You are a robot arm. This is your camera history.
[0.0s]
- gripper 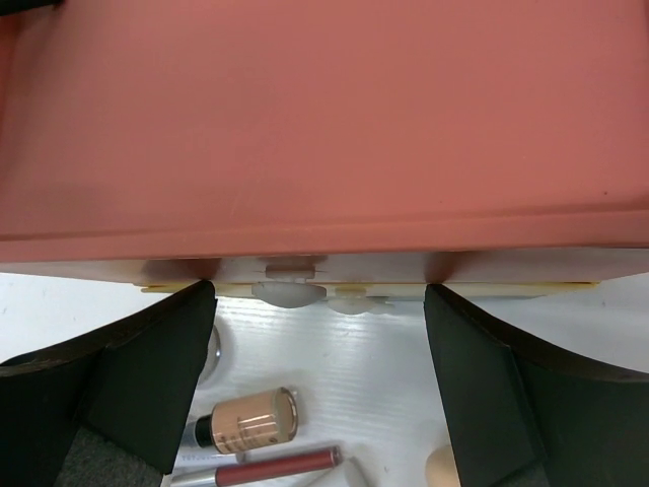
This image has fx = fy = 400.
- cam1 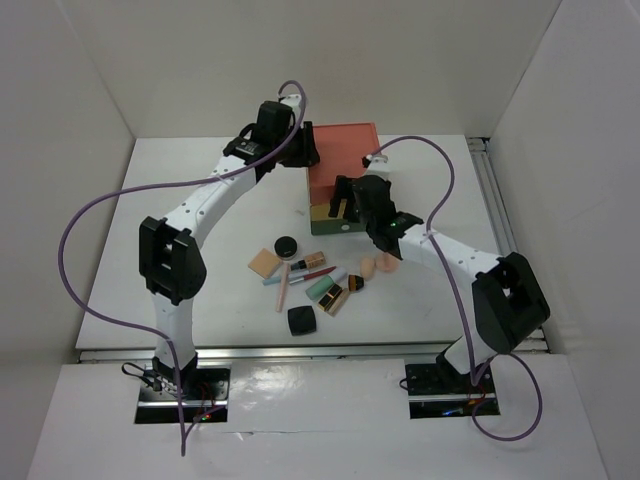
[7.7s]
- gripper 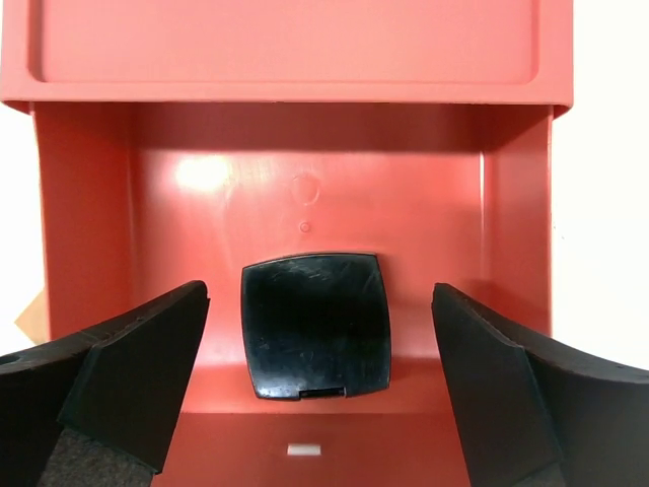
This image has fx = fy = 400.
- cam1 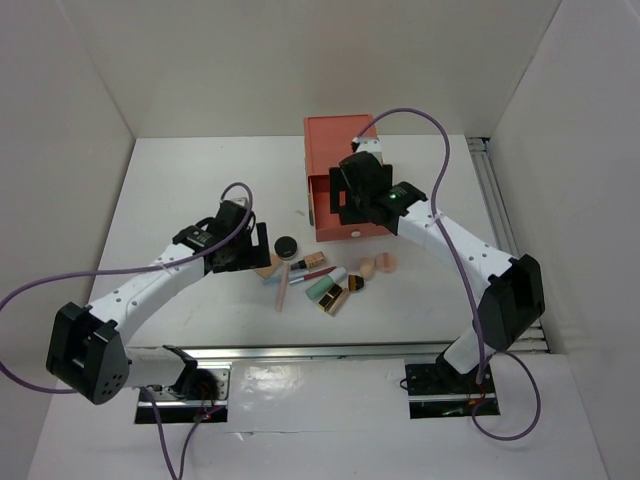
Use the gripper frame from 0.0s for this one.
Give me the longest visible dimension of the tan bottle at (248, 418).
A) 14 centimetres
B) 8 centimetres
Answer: B)
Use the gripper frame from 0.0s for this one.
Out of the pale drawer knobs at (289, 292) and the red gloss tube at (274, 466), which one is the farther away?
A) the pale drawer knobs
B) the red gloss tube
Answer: B)
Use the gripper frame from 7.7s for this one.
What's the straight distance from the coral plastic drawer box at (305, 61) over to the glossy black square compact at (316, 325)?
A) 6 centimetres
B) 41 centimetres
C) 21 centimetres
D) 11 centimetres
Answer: D)
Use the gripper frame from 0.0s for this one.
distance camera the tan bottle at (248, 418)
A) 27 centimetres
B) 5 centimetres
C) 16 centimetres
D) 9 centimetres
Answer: A)
